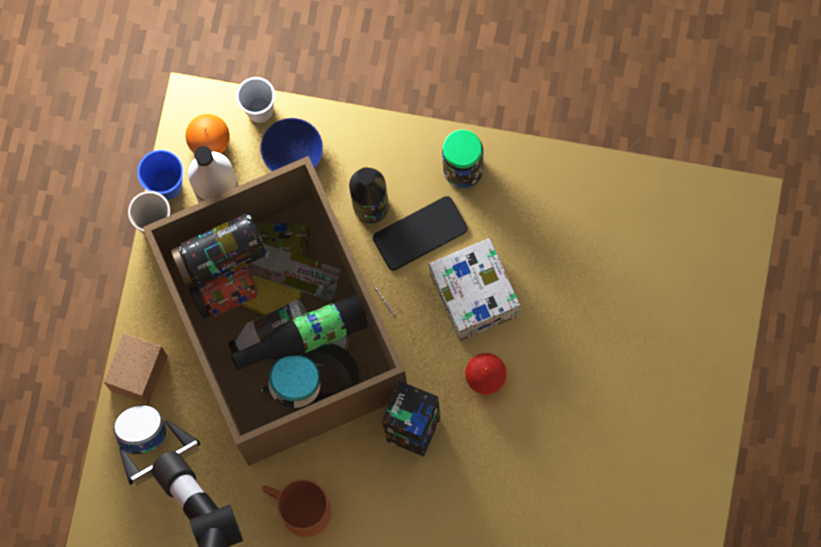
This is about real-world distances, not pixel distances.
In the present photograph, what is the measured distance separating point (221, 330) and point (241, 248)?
25.2 cm

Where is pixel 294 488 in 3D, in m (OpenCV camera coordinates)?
(-0.196, 0.364, 4.213)

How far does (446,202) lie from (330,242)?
0.703 ft

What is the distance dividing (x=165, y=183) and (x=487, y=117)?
915mm

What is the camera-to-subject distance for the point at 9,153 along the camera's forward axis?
5.069 m

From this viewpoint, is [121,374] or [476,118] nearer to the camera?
[121,374]

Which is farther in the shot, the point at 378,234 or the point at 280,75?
the point at 280,75

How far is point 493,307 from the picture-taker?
4226mm

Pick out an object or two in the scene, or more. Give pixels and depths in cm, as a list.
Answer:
- cup (148,209): 432.8 cm
- phone (420,233): 433.5 cm

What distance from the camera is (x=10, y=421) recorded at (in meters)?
4.939

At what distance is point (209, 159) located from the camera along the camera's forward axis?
4.072 metres

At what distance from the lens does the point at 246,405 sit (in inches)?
168.43

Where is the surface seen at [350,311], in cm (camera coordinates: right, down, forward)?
(-10.1, 6.4, 416.4)

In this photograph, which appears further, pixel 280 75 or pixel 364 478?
pixel 280 75

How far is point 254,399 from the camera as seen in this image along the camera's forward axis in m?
4.280

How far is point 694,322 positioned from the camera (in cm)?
429.2

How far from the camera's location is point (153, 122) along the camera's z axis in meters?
5.075

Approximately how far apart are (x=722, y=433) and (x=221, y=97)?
105.9 cm
